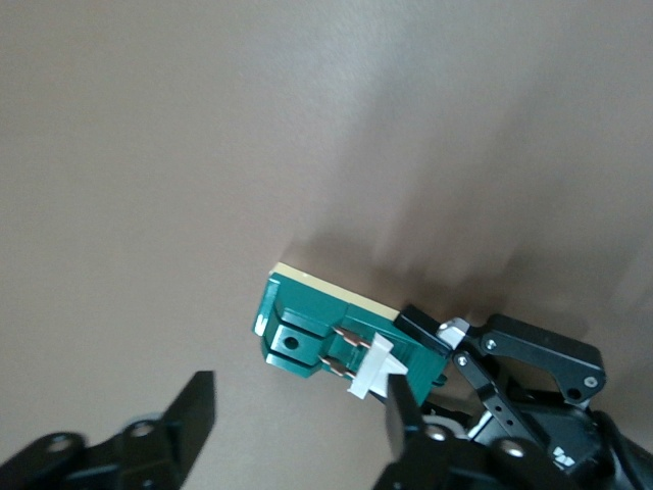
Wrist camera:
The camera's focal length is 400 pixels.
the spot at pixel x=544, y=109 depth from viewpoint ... 20.6 cm.
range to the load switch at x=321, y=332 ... 22.4 cm.
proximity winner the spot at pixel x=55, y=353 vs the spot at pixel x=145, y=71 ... The spot at pixel x=145, y=71.
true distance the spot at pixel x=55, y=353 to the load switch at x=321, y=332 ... 25.0 cm.
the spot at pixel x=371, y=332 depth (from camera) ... 23.5 cm.
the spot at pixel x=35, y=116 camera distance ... 26.2 cm.
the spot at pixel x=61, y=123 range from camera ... 25.9 cm.
